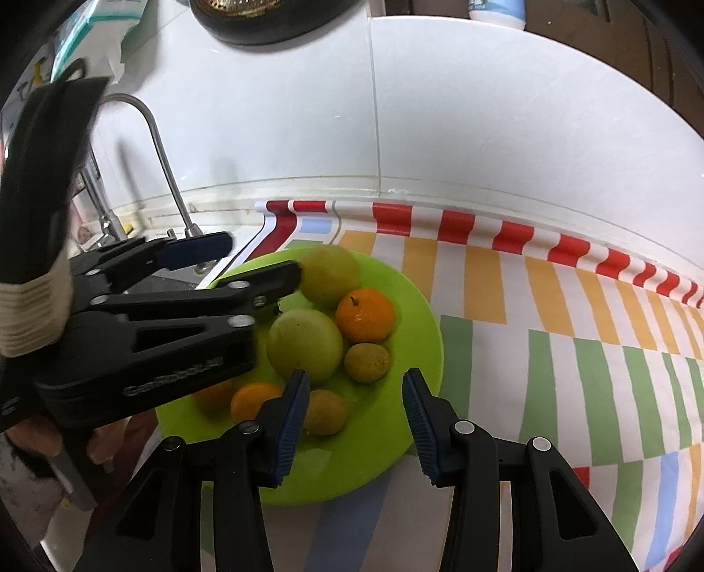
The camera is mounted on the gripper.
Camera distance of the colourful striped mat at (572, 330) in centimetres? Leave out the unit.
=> 19
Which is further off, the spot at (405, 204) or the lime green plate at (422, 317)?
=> spot at (405, 204)
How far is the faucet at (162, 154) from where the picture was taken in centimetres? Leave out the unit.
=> 21
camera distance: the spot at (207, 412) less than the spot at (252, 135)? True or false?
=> True.
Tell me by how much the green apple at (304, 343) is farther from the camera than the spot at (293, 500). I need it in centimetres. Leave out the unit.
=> 4
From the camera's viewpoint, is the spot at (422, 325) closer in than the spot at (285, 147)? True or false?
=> True.
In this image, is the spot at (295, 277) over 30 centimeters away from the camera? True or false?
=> False.
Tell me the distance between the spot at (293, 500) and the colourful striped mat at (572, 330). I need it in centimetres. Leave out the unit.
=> 25
